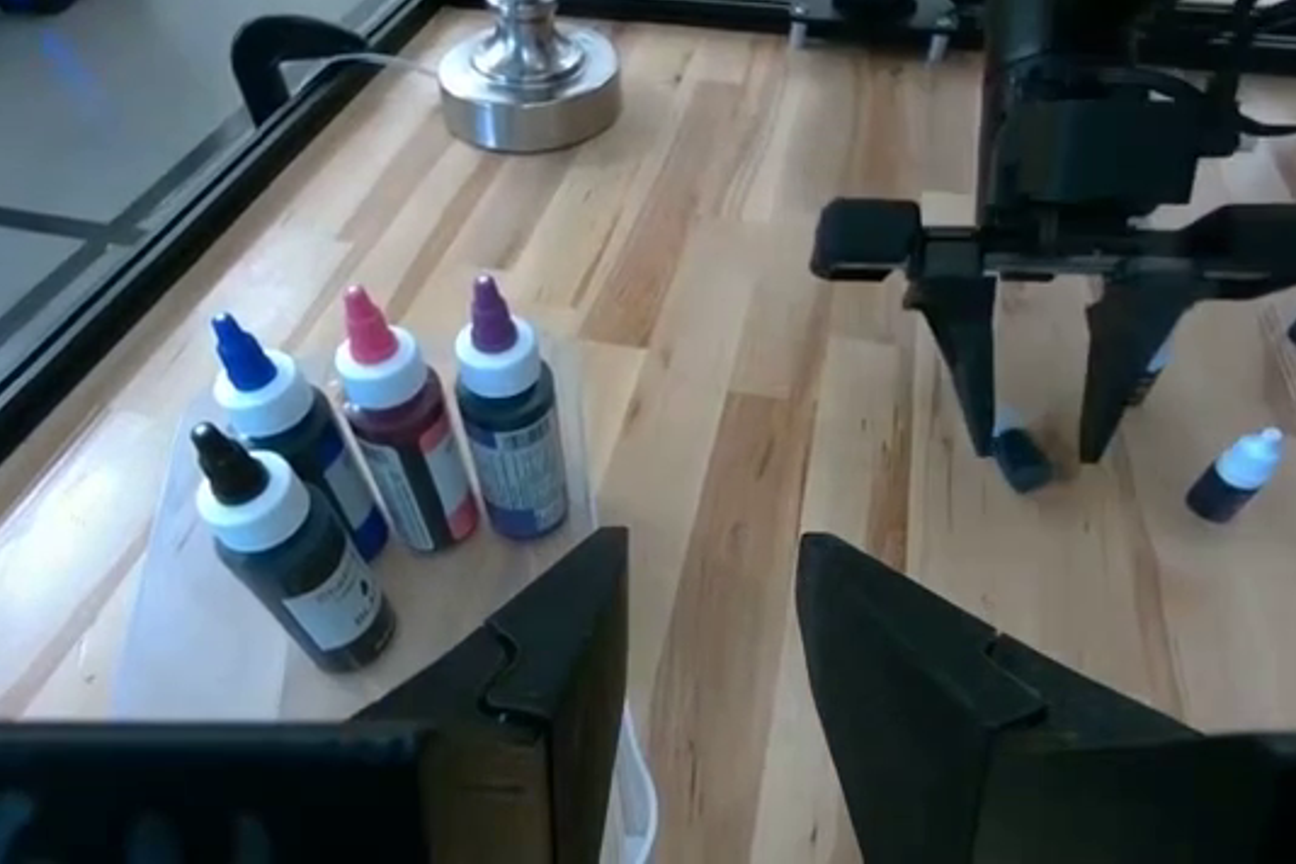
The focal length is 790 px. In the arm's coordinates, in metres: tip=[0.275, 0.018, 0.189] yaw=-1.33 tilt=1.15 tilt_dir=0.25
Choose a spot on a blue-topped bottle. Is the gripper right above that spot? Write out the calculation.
Blue-topped bottle: at (275, 406)
Spot straight below the gripper: below the picture
Offset right in the picture ≈ -0.136 m
Offset up in the picture ≈ 0.125 m
Picture right, in the arm's axes = (cos(yaw), sin(yaw)) = (cos(-1.33), sin(-1.33)) = (0.238, -0.971)
Picture up, in the arm's axes = (-sin(yaw), cos(yaw)) = (0.971, 0.238)
Move = offset right × picture right + offset up × picture up = -0.136 × (0.238, -0.971) + 0.125 × (0.971, 0.238) = (0.089, 0.162) m
New position = tip + move = (0.275, 0.018) + (0.089, 0.162) = (0.364, 0.180) m
Distance to move = √(0.089² + 0.162²) = 0.185 m
Lined up (within 0.02 m)? 0.185 ≥ 0.02, so no
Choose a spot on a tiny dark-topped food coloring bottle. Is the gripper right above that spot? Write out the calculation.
Tiny dark-topped food coloring bottle: at (280, 544)
Spot straight below the gripper: below the picture
Offset right in the picture ≈ -0.125 m
Offset up in the picture ≈ 0.080 m
Picture right, in the arm's axes = (cos(yaw), sin(yaw)) = (cos(-1.33), sin(-1.33)) = (0.238, -0.971)
Picture up, in the arm's axes = (-sin(yaw), cos(yaw)) = (0.971, 0.238)
Move = offset right × picture right + offset up × picture up = -0.125 × (0.238, -0.971) + 0.080 × (0.971, 0.238) = (0.048, 0.140) m
New position = tip + move = (0.275, 0.018) + (0.048, 0.140) = (0.323, 0.158) m
Distance to move = √(0.048² + 0.140²) = 0.148 m
Lined up (within 0.02 m)? 0.148 ≥ 0.02, so no
